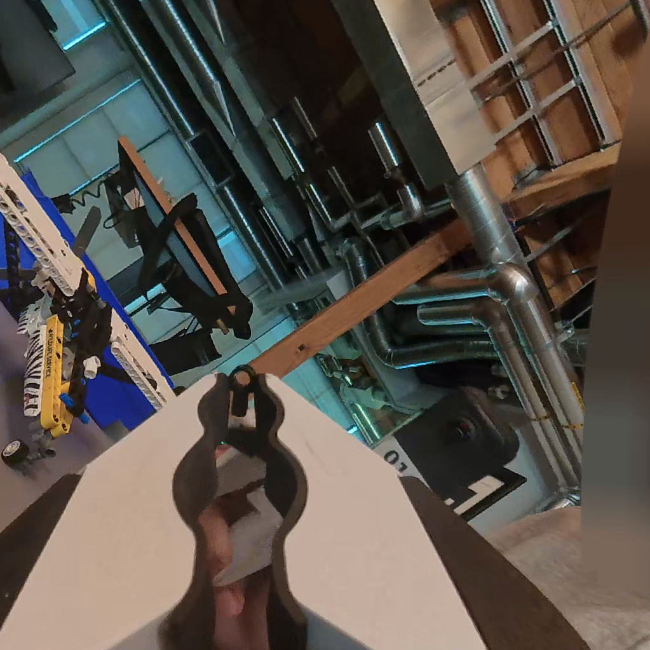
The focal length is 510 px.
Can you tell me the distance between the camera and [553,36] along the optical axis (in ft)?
10.733

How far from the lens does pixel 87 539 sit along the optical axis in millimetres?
71

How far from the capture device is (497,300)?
298.1 centimetres

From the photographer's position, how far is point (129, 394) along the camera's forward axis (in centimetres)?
57.0

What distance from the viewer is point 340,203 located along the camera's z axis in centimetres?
510.6
